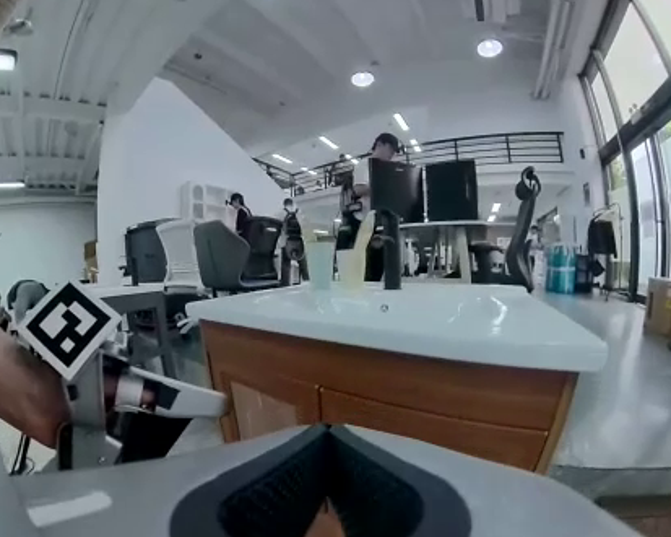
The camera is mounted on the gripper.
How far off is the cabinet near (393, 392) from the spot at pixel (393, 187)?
Approx. 152 cm
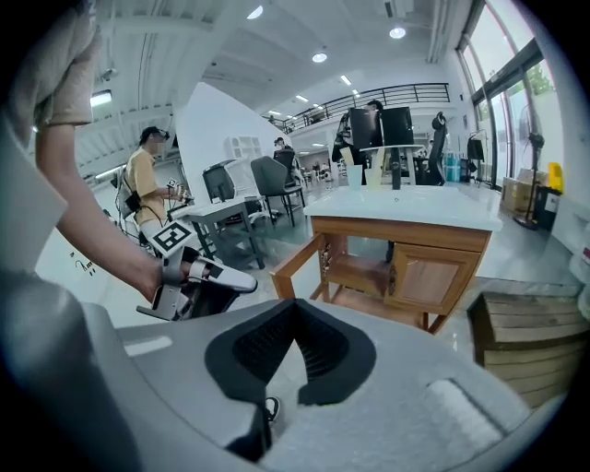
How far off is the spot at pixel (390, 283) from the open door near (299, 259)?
Approx. 33 cm
